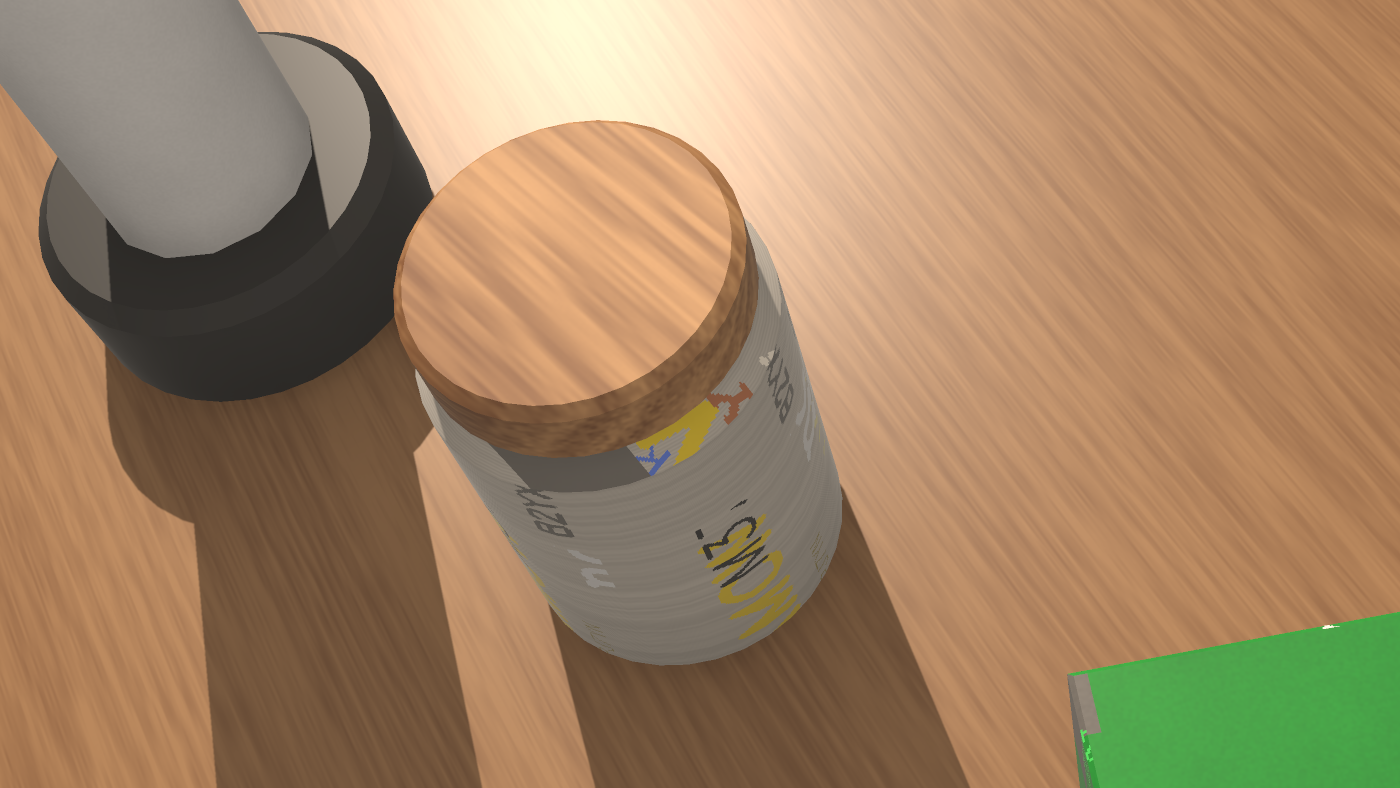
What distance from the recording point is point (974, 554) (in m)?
0.38

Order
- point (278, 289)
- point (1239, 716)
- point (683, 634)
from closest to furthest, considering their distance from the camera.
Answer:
point (1239, 716), point (683, 634), point (278, 289)

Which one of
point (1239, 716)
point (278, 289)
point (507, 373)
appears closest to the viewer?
point (1239, 716)

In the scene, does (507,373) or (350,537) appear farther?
(350,537)

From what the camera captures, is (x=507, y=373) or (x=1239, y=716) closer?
(x=1239, y=716)

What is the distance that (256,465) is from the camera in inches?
16.60

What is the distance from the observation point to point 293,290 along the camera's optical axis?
0.40 meters

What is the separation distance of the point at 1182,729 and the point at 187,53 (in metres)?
0.22

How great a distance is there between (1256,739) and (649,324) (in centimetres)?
10.8

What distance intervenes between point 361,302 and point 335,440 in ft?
0.10

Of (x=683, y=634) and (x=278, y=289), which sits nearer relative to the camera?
(x=683, y=634)

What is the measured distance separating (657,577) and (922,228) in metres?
0.12

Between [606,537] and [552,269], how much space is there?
47mm

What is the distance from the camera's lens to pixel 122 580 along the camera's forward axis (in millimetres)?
413

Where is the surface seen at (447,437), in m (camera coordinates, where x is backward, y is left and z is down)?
(-0.320, 0.042, 0.007)

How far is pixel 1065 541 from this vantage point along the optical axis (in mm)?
374

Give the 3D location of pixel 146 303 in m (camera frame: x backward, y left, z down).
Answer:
(-0.405, 0.116, -0.019)

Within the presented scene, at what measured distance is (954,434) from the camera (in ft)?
1.28

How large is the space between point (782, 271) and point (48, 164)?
192mm

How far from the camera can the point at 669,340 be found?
0.975 feet

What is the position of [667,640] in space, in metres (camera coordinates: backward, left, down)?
(-0.360, 0.006, 0.046)

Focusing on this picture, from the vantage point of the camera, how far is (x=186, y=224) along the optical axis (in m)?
0.40

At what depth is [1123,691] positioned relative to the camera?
0.27 m
